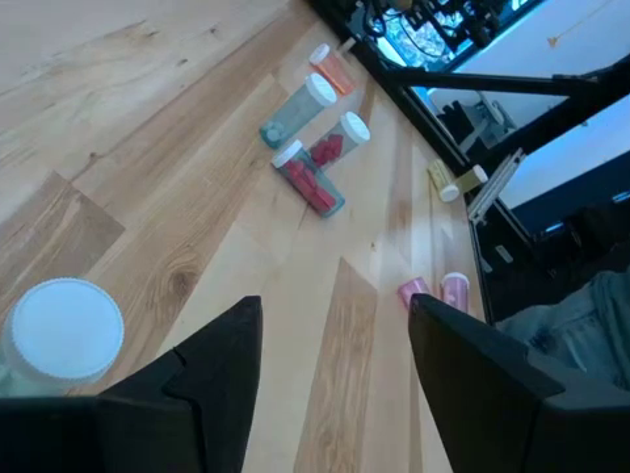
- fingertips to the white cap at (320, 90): 234 mm
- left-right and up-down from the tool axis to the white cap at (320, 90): 6 mm right / 53 mm up
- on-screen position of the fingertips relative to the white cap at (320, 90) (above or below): below
